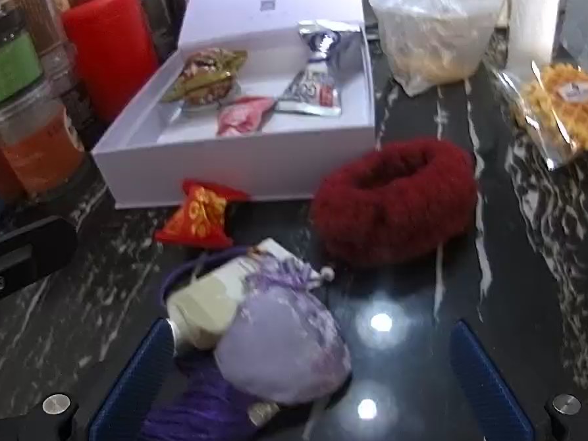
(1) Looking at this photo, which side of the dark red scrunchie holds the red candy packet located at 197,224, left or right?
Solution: left
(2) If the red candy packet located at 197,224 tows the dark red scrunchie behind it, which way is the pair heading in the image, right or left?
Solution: left
